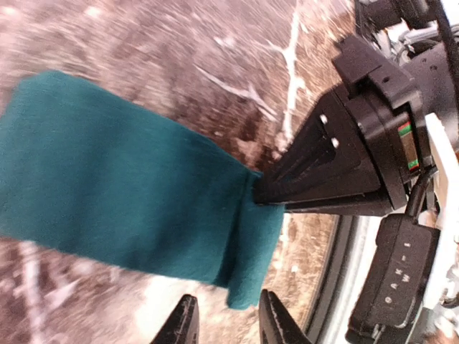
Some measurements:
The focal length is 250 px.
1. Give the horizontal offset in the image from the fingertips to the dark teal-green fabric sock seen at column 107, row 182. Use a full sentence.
Taken left-right from the claw, the dark teal-green fabric sock seen at column 107, row 182 is located 2.3 in left.
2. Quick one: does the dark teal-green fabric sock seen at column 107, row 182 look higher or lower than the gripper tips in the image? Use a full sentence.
The dark teal-green fabric sock seen at column 107, row 182 is higher in the image.
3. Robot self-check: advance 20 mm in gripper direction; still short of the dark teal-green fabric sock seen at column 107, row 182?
yep
